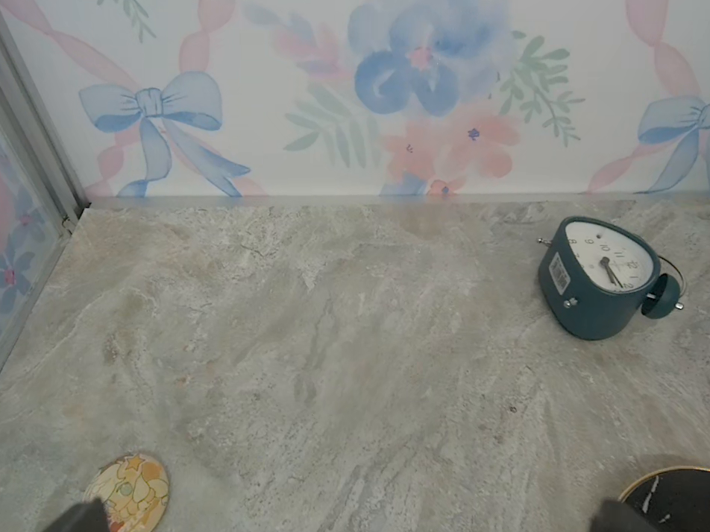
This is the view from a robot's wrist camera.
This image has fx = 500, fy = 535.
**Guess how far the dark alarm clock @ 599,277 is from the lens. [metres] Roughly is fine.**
Looks like 0.40 m.

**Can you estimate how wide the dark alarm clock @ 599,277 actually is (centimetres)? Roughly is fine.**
9 cm

